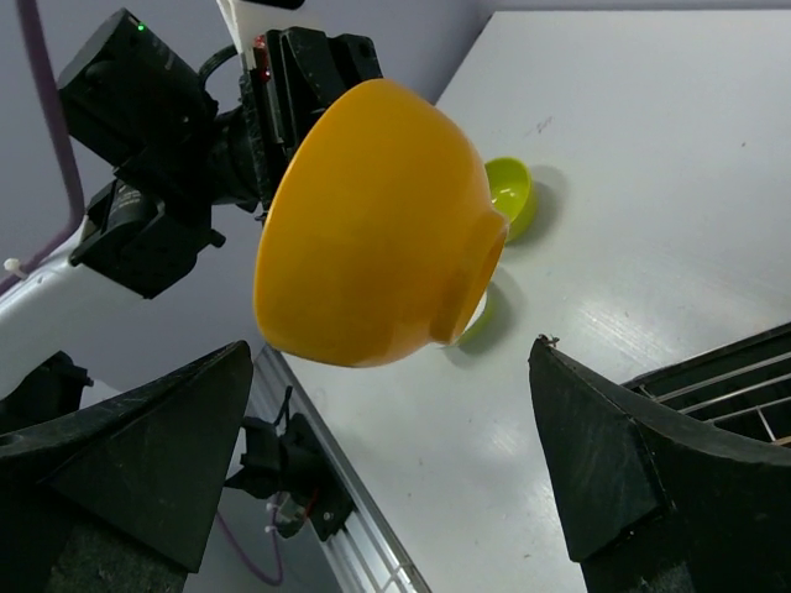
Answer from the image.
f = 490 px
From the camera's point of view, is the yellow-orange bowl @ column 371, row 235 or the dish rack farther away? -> dish rack
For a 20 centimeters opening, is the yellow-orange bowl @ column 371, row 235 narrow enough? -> Yes
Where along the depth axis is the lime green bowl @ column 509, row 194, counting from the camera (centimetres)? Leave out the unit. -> 62.1
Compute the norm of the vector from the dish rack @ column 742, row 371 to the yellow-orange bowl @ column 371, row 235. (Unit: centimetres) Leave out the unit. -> 35.7
